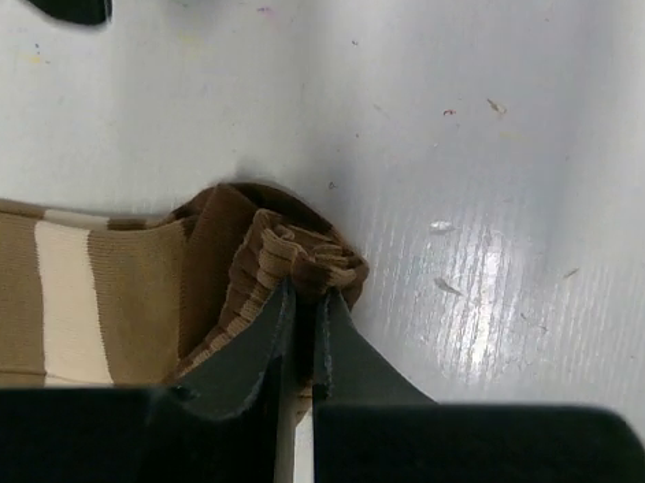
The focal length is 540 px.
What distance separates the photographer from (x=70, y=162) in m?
0.18

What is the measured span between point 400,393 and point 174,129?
126mm

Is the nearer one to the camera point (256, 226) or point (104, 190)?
point (256, 226)

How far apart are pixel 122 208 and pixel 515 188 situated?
0.13 meters

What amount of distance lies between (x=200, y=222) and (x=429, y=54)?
0.09 m

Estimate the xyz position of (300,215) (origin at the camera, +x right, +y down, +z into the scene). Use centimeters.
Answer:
(-0.7, -0.8, 17.0)

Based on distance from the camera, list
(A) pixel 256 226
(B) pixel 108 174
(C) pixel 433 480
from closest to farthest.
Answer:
1. (C) pixel 433 480
2. (A) pixel 256 226
3. (B) pixel 108 174

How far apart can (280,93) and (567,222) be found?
100 mm

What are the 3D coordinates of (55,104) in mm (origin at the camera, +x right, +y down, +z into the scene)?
(-87, -45, 174)

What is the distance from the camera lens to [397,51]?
0.542 ft

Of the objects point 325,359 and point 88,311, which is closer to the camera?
point 325,359

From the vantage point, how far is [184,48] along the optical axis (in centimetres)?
16.9

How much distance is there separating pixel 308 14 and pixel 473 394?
0.442 feet

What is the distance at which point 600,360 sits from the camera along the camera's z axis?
6.88 inches

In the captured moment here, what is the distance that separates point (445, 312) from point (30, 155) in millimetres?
146

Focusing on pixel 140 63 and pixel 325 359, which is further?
pixel 140 63

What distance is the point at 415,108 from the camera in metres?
0.17

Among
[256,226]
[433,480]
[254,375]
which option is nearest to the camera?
[433,480]

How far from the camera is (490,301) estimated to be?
0.572 feet

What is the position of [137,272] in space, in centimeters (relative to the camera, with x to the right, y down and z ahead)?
(-5.9, 1.0, 17.1)

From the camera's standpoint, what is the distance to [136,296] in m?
0.17

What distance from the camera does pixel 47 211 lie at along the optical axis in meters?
0.18

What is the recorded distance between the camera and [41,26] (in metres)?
0.17
